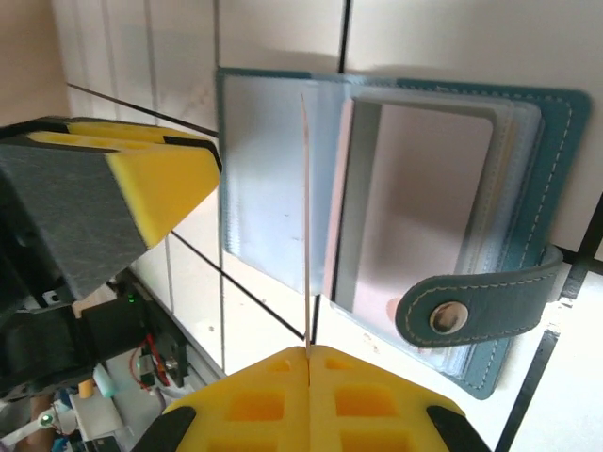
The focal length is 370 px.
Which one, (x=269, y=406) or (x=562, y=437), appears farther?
(x=562, y=437)

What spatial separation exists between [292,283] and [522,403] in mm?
105

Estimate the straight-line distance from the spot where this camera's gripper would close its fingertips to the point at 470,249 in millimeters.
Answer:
65

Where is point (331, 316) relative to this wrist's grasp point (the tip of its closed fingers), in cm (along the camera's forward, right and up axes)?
(10.0, 1.3, -1.1)

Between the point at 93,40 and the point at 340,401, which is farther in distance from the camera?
the point at 93,40

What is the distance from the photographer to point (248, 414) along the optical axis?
0.234 feet

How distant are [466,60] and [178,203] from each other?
0.109 metres

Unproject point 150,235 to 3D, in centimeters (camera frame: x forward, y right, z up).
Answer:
(13.4, -5.4, -0.2)

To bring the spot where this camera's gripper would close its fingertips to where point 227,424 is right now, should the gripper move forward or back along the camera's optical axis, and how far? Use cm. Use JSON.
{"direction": "back", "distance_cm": 3.4}

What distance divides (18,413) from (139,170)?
147.3 centimetres

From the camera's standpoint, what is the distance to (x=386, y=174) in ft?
0.445

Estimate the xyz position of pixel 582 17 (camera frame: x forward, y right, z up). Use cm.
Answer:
(9.2, 7.0, 5.3)

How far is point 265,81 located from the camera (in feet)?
0.541

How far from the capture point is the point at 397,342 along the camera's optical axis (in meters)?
0.150

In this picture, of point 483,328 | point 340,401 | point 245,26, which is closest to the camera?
point 340,401

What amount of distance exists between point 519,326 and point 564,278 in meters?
0.023

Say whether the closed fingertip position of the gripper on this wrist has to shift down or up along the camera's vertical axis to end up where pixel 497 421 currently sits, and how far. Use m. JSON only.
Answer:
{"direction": "down", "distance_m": 0.036}

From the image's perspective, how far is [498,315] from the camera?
0.313ft

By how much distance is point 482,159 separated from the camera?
0.111m

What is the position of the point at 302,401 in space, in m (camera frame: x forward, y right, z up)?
(0.064, 0.000, -0.030)

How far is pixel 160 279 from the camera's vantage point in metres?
0.389

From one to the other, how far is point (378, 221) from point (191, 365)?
30.9cm

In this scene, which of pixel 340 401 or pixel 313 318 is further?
pixel 313 318

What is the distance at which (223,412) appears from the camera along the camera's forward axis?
0.207 feet

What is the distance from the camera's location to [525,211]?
4.22 inches

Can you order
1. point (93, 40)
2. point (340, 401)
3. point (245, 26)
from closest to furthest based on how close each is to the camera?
point (340, 401) → point (245, 26) → point (93, 40)
